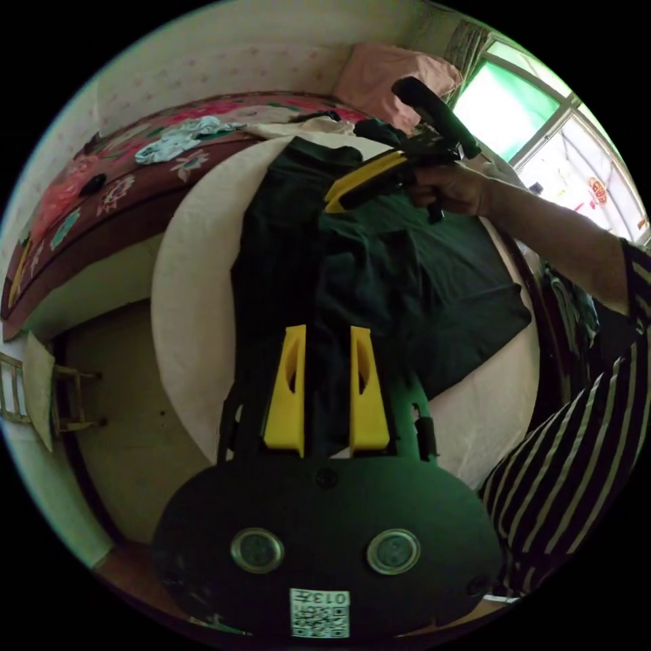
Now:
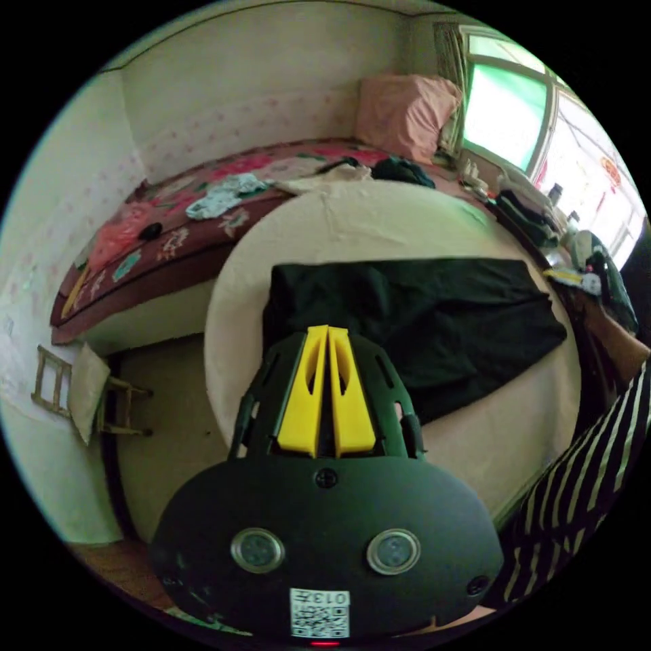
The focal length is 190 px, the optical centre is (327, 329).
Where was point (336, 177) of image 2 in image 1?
[313, 127]
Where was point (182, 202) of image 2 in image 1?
[132, 149]
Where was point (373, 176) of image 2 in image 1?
[356, 133]
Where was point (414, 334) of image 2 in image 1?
[408, 304]
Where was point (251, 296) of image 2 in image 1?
[211, 249]
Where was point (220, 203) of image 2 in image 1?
[174, 145]
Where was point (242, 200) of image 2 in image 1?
[202, 142]
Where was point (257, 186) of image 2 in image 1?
[220, 129]
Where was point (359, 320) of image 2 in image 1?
[350, 284]
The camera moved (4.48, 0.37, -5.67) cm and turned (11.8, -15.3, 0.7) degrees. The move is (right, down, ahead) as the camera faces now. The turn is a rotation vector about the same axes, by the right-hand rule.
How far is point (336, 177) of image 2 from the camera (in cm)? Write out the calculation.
In image 1: (313, 127)
Lens distortion: too large to triangulate
Estimated depth ≈ 66.5 cm
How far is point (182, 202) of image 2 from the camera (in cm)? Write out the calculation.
In image 1: (132, 149)
Lens distortion: too large to triangulate
Estimated depth ≈ 76.8 cm
